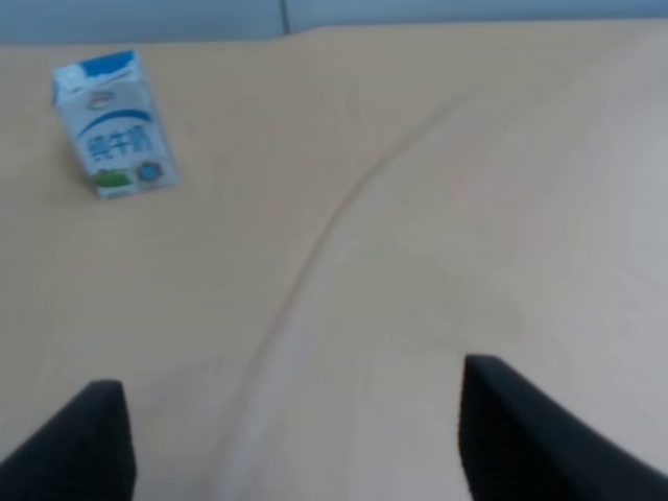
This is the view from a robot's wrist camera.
Looking at this photo, what's the depth of the carton? (in centimetres)
Answer:
45.9 cm.
Any idea how wide the carton is? (in centimetres)
Answer:
6.6 cm.
From end to end, how long is the carton? (in centimetres)
Answer:
10.7 cm.
